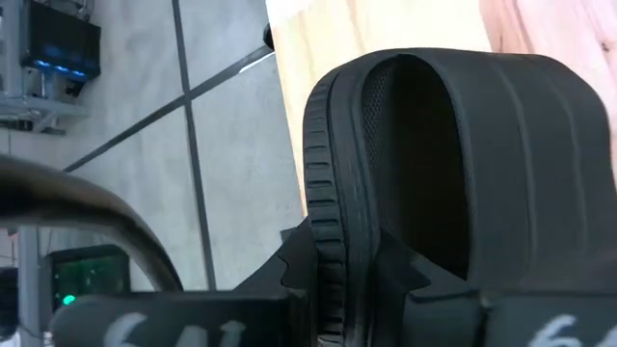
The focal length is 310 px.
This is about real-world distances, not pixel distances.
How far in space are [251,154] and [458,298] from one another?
1.69m

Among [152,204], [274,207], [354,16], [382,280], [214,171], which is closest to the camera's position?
[382,280]

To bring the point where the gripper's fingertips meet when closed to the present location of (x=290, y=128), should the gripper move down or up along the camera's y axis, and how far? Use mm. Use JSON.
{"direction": "up", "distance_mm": 70}

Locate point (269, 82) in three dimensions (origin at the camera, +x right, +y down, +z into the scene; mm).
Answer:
(-215, -492, 1633)

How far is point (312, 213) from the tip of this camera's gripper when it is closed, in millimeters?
27

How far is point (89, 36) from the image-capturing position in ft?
8.68

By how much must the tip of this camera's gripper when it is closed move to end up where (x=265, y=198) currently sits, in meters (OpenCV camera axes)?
(-0.243, 0.094, 1.518)

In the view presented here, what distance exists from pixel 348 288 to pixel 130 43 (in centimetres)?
295.6

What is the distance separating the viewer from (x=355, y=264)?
3.23 inches

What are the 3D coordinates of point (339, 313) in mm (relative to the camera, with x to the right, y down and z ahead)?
(8, 36, 83)

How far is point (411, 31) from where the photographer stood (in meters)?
0.27

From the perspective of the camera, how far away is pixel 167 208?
209.9cm

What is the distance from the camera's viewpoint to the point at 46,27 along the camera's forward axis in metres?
2.41

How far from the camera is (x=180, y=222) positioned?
2017 mm

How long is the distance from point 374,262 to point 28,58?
127.07 inches

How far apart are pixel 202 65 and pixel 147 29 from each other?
0.76 m

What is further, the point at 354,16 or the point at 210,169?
the point at 210,169

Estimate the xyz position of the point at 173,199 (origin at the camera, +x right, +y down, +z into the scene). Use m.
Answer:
(-0.910, 0.150, 2.063)

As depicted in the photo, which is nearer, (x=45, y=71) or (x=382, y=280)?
(x=382, y=280)

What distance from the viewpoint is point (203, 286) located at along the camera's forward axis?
187.6 centimetres

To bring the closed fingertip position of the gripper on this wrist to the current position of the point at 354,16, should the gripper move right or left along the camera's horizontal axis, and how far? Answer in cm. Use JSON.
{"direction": "right", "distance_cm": 3.1}

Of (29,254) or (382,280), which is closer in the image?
(382,280)

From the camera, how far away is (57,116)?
280.0cm

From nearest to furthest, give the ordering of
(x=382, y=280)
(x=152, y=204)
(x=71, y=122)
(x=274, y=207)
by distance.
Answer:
1. (x=382, y=280)
2. (x=274, y=207)
3. (x=152, y=204)
4. (x=71, y=122)

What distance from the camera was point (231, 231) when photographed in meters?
1.76

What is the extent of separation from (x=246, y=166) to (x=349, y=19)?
1470mm

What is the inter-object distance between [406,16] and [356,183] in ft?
0.79
